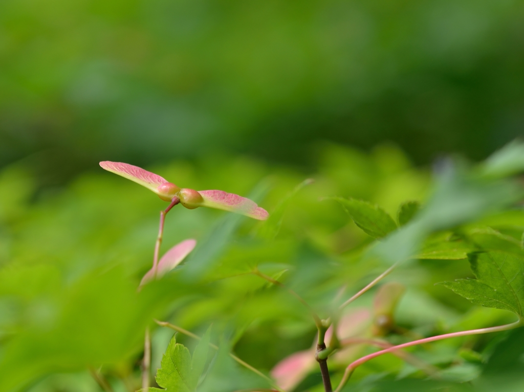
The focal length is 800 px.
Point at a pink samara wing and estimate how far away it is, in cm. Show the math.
Position in the image: (233, 203)
Edge pixels: (198, 192), (268, 214)
Size in pixels = sqrt((268 - 198)^2 + (214 - 192)^2) = 73 px
True size ≈ 1.5 cm
Depth = focal length * true size / size in pixels = 800 * 1.5 / 73 = 16.4 cm
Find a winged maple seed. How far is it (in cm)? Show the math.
Position in the image: (187, 193)
Edge pixels: (100, 165), (268, 215)
Size in pixels = sqrt((268 - 100)^2 + (215 - 165)^2) = 175 px
True size ≈ 3.6 cm
Depth = focal length * true size / size in pixels = 800 * 3.6 / 175 = 16.5 cm
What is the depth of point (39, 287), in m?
0.205
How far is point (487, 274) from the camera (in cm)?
14.9
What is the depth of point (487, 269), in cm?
14.9
